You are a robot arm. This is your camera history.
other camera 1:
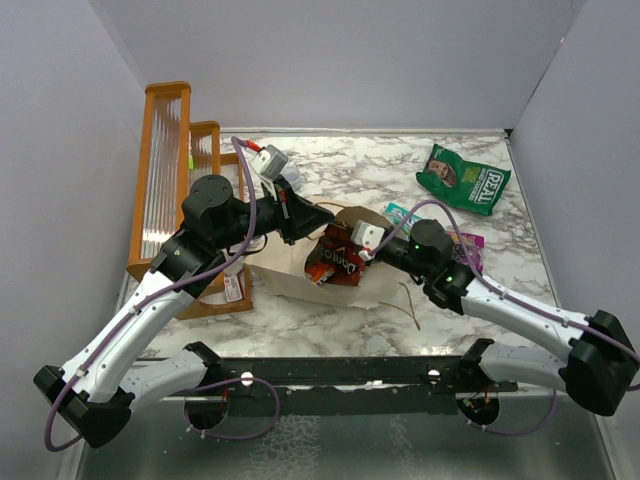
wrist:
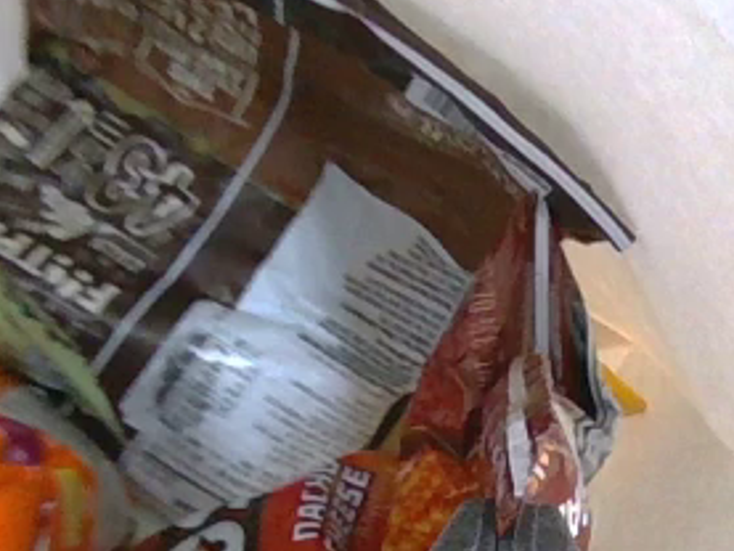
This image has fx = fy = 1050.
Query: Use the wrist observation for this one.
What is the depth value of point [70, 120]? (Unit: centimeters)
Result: 34.0
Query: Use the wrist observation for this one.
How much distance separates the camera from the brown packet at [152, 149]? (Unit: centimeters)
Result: 33.8
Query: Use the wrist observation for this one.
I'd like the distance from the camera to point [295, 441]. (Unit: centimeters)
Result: 33.5
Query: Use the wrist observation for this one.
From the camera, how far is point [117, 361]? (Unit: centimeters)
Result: 33.2
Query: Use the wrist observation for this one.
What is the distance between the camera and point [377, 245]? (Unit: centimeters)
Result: 34.2
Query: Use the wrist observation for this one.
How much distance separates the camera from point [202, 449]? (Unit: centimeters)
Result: 33.3
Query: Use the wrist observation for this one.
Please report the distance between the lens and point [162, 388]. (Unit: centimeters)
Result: 33.4
